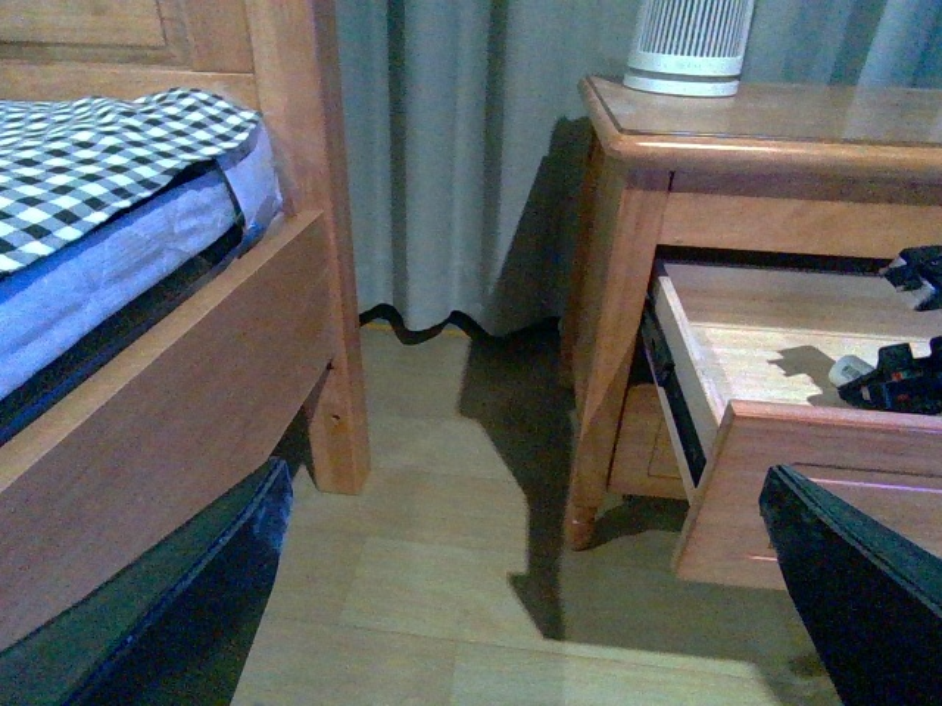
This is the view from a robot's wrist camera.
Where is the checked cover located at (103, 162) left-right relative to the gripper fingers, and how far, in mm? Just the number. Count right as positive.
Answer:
-233
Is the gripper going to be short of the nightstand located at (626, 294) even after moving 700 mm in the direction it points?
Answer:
no
